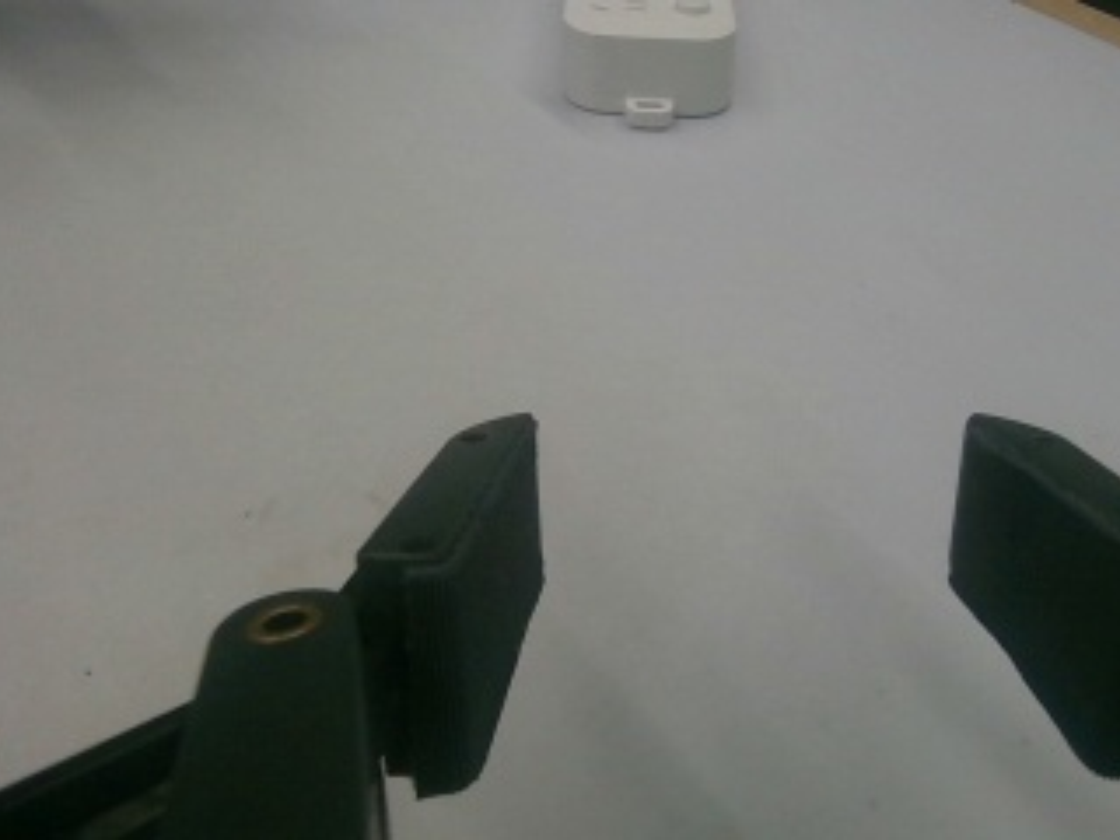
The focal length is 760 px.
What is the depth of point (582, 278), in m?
0.23
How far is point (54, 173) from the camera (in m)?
0.25
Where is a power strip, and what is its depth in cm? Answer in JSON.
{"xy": [649, 54], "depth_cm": 28.5}
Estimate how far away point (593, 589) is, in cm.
16.7
